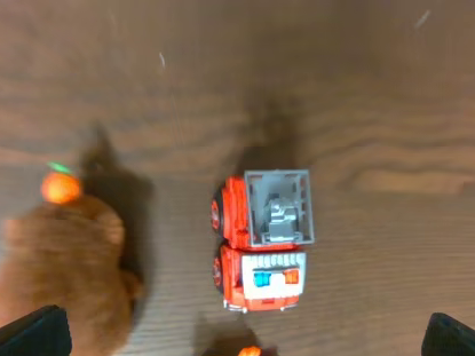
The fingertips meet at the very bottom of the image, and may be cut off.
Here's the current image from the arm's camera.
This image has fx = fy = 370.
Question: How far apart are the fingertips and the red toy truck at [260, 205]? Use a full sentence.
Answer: The gap from the gripper tips to the red toy truck is around 0.131m.

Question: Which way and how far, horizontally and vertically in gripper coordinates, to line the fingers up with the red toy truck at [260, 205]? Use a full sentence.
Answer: In gripper coordinates, pointing the fingers straight at the red toy truck at [260, 205] calls for a shift of 0.011m to the right and 0.021m down.

